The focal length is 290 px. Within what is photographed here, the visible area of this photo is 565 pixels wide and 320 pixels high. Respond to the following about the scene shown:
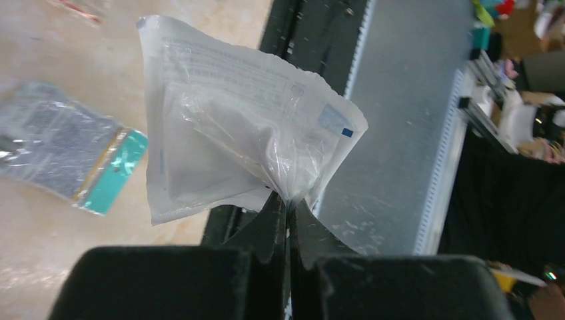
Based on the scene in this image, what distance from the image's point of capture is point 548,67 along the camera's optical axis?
372.9cm

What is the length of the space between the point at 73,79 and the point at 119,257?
0.257 metres

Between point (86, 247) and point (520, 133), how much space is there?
104.4 cm

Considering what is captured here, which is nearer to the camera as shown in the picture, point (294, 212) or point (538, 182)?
point (294, 212)

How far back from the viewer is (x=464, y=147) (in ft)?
2.682

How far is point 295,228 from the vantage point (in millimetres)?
93

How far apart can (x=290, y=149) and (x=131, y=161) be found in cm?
20.0

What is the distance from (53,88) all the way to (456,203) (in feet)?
2.986

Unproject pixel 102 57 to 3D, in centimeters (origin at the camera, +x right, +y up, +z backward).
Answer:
(-15.4, 8.6, -23.7)

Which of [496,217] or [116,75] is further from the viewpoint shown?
[496,217]

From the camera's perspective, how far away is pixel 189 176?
132 millimetres

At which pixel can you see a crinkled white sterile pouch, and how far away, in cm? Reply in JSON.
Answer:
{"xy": [247, 133], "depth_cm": 11.8}

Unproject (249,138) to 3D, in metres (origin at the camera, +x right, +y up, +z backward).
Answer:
(-0.015, 0.009, -0.118)

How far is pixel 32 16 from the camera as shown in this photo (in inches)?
8.18

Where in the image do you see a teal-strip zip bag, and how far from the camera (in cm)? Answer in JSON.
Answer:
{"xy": [67, 161], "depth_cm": 22.3}

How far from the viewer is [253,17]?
0.323 meters

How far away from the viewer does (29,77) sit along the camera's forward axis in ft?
0.690

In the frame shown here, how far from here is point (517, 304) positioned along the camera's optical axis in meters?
0.750

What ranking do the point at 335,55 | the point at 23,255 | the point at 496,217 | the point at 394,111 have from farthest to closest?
the point at 496,217, the point at 394,111, the point at 335,55, the point at 23,255
